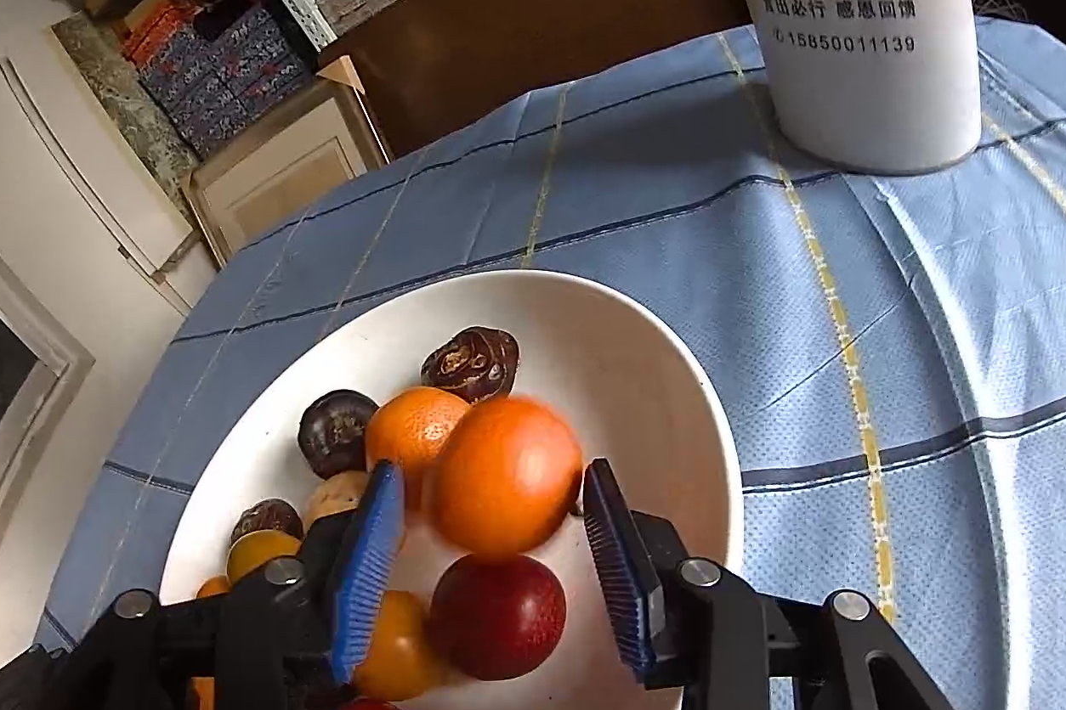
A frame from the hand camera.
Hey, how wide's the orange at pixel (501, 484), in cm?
3.4cm
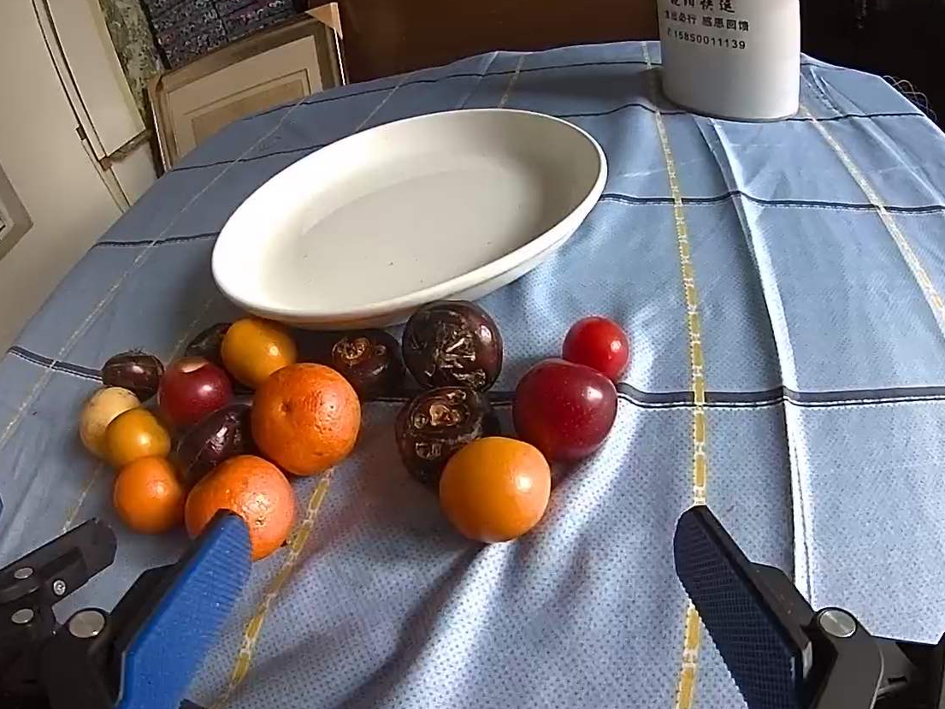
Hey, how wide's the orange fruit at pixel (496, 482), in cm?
3.6cm
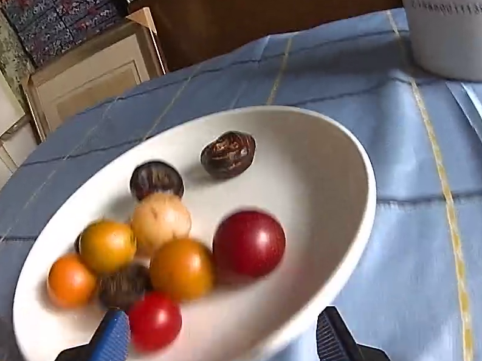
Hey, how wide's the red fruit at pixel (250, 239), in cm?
3.8cm
